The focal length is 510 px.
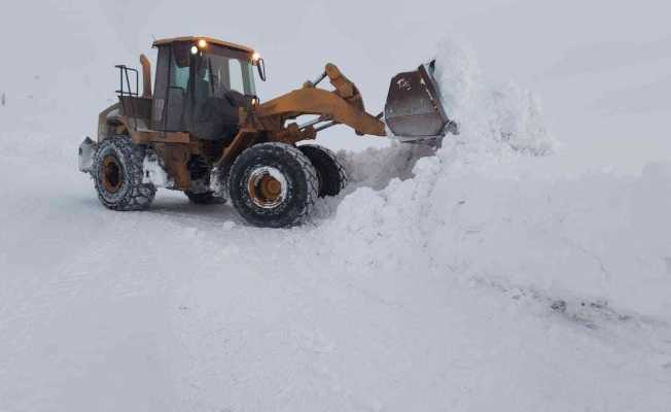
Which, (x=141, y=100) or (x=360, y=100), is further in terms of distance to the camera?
(x=141, y=100)

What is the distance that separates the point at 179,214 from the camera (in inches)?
257

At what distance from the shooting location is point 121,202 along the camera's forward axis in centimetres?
655

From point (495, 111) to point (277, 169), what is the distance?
2.27 m

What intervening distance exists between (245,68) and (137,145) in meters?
1.73

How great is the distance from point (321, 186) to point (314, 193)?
878mm

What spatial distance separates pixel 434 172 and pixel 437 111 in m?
0.73

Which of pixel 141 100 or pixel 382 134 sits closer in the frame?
pixel 382 134

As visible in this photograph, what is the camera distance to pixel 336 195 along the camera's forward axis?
20.0ft

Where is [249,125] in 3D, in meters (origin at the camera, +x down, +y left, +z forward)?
(-0.95, 1.01, 6.01)

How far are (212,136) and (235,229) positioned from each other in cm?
142

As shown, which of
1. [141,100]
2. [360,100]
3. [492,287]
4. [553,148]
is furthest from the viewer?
[141,100]

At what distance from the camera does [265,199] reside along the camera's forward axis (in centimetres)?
570

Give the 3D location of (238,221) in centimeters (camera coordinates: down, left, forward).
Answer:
(19, 116, 611)

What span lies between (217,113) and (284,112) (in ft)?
2.87

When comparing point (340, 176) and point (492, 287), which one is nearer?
point (492, 287)

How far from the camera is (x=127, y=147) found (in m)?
6.61

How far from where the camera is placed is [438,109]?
193 inches

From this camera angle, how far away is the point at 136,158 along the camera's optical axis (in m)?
6.48

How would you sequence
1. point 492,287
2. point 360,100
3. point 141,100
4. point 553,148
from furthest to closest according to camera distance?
point 141,100, point 360,100, point 553,148, point 492,287

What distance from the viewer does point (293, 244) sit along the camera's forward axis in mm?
4773

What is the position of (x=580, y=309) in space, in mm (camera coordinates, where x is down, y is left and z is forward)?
(590, -1401, 2928)

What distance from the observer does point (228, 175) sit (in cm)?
595
